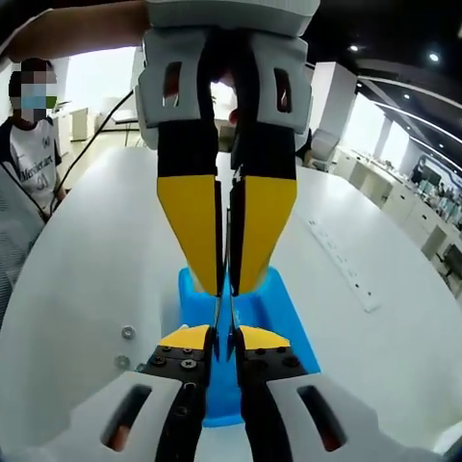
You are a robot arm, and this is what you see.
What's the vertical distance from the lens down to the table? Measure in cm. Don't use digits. twenty-two centimetres
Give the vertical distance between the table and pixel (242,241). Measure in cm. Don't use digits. eighteen centimetres
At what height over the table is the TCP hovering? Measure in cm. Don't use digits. ten centimetres
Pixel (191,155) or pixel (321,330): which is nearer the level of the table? pixel (321,330)
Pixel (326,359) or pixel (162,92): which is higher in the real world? pixel (162,92)
